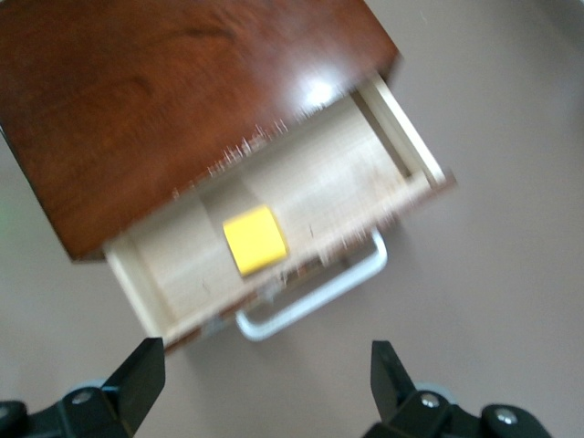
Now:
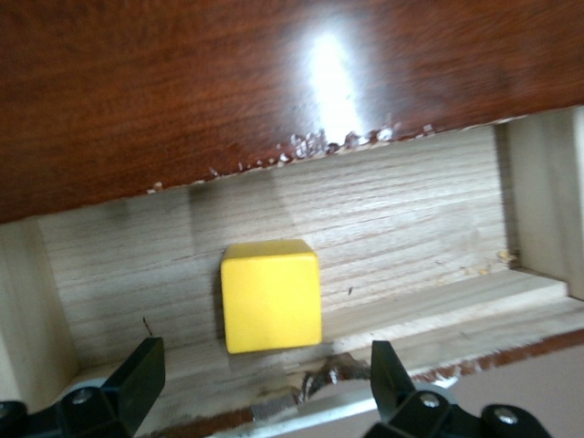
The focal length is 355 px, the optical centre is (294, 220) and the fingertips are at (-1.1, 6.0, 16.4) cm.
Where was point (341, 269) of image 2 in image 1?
[302, 221]
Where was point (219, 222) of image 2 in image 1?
[226, 218]
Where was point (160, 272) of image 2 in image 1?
[204, 255]
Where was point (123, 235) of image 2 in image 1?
[179, 241]
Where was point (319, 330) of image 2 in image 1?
[282, 247]
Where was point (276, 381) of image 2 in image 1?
[267, 279]
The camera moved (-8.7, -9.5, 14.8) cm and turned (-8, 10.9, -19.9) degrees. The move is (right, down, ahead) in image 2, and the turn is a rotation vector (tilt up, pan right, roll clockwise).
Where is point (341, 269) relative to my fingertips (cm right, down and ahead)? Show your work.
Match in image 1: (302, 221)
Lens distortion: small
With the camera's turn undone = (302, 221) rotated by (8, -10.9, 19.9) degrees = (243, 163)
Shift in y = 163 - 269 = -106 px
Pixels from centre = 163 - 220 = -57 px
Depth = (focal length · move down - pixels from centre · move ahead) / shift = (355 · (-9.5) - (-57) · 14.8) / (-106) = (-3372.5 - (-843.6)) / (-106) = -2528.9 / (-106) = 23.9 cm
Right of the camera = (x - centre x) · depth / focal length = (341 - 294) · 23.9 / 355 = 3.2 cm
Down from the camera = (y - centre y) · depth / focal length = (269 - 220) · 23.9 / 355 = 3.3 cm
From the fingertips = (right, down, depth) - fingertips = (3.2, 3.3, 23.9) - (-1.1, 6.0, 16.4) = (4.3, -2.7, 7.5) cm
If I closed now, would that point be between the fingertips? no
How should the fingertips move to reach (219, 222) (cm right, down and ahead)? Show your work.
Match in image 1: (226, 218)
Lens distortion: small
With the camera's turn undone = (226, 218) rotated by (8, -10.9, 19.9) degrees = (166, 130)
Shift in y = 130 - 222 = -92 px
Pixels from centre = 130 - 220 = -90 px
Depth = (focal length · move down - pixels from centre · move ahead) / shift = (355 · (-9.5) - (-90) · 14.8) / (-92) = (-3372.5 - (-1332)) / (-92) = -2040.5 / (-92) = 22.2 cm
Right of the camera = (x - centre x) · depth / focal length = (219 - 294) · 22.2 / 355 = -4.7 cm
Down from the camera = (y - centre y) · depth / focal length = (222 - 220) · 22.2 / 355 = 0.1 cm
From the fingertips = (right, down, depth) - fingertips = (-4.7, 0.1, 22.2) - (-1.1, 6.0, 16.4) = (-3.6, -5.9, 5.8) cm
If I closed now, would that point be between the fingertips? no
